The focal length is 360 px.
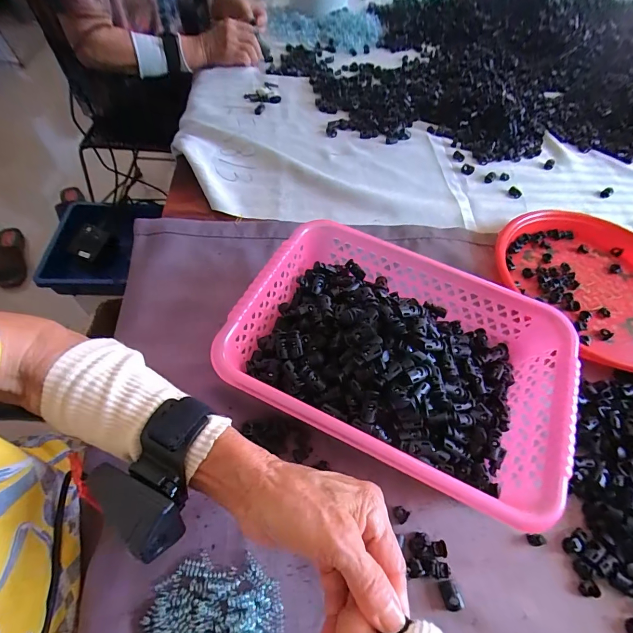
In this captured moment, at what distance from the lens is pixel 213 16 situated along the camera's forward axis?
2.840 ft

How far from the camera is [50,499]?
288mm

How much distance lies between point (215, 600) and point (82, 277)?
2.301 feet

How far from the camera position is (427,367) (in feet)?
1.090

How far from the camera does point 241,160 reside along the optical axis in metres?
0.574

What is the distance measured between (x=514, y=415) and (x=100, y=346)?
382mm

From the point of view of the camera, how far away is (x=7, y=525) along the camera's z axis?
244mm

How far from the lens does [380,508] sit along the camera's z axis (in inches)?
8.80

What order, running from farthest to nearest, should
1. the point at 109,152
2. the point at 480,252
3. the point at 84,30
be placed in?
1. the point at 109,152
2. the point at 84,30
3. the point at 480,252

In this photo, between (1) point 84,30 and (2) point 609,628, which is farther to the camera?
(1) point 84,30

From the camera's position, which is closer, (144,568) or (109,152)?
(144,568)

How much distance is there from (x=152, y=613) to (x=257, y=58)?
930mm

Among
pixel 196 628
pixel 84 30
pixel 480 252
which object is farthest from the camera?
pixel 84 30

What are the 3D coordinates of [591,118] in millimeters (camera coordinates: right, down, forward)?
(527, -379, 695)

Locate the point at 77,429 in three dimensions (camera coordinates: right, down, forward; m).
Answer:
(-0.179, 0.085, 0.272)

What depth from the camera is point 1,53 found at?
163.7cm

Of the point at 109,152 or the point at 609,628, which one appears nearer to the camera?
the point at 609,628

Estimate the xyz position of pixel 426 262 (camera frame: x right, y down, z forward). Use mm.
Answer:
(119, -58, 392)

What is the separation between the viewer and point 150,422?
0.240 meters

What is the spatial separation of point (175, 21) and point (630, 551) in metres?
1.154

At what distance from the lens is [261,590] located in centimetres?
28.7

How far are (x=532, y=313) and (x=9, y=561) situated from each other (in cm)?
47.8

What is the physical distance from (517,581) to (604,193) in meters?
0.607
